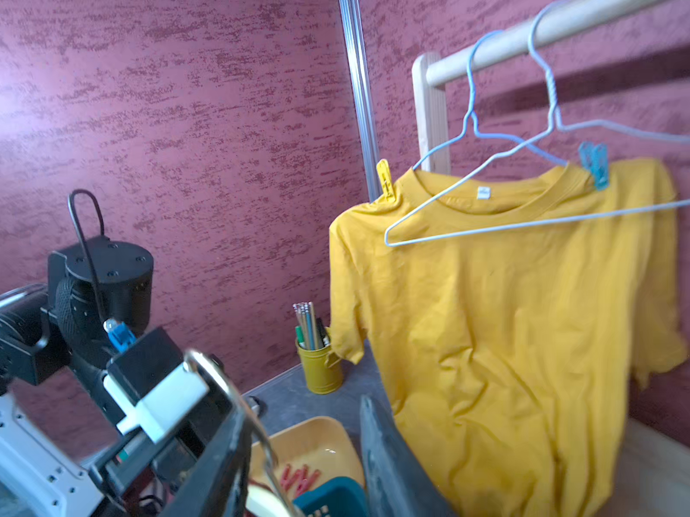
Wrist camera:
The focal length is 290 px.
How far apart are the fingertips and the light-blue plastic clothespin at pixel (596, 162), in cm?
44 cm.
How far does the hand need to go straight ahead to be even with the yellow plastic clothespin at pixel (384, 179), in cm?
34 cm.
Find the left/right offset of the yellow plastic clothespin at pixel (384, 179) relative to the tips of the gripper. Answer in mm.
110 mm right.
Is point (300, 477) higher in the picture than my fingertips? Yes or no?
No.
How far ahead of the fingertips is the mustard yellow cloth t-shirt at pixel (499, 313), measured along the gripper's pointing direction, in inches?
11 in.
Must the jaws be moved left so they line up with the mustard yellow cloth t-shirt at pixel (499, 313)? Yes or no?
No.
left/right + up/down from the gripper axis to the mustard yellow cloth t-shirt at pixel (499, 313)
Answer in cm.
29 cm right; 18 cm down.
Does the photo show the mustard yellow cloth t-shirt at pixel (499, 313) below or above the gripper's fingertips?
Above.
